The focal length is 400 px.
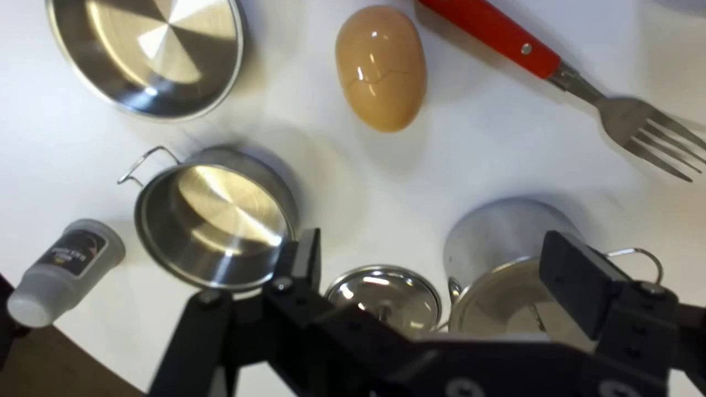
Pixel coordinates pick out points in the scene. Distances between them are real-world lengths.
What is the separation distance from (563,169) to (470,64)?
9.6cm

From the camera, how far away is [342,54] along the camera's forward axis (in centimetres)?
20.3

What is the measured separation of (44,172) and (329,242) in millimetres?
212

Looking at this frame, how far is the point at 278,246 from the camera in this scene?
30.0cm

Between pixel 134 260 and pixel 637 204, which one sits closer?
pixel 637 204

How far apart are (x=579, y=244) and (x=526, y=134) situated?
127mm

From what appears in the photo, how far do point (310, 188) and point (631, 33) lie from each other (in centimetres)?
20.7

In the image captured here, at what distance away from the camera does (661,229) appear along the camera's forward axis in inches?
11.18

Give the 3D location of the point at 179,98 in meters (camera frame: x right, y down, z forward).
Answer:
(-0.105, -0.061, 0.243)

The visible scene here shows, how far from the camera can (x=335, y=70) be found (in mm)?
240

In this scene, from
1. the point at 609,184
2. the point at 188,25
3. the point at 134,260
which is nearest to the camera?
the point at 188,25

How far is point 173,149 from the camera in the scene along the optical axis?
0.275 metres

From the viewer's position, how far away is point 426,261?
1.022 ft

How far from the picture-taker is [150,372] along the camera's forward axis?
16.27 inches

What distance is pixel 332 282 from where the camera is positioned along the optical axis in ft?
1.073

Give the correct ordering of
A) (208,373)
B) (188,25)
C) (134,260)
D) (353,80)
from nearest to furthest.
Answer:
(208,373)
(353,80)
(188,25)
(134,260)

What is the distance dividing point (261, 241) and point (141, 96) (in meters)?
0.125

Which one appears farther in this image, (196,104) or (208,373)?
(196,104)

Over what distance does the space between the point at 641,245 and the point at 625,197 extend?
4.8 centimetres

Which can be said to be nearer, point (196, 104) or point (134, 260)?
point (196, 104)

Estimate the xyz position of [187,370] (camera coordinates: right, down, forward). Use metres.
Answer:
(-0.035, 0.035, 0.084)

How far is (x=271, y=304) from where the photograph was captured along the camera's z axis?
0.356 feet

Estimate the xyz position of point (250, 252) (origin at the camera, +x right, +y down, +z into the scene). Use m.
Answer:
(-0.078, 0.039, 0.303)
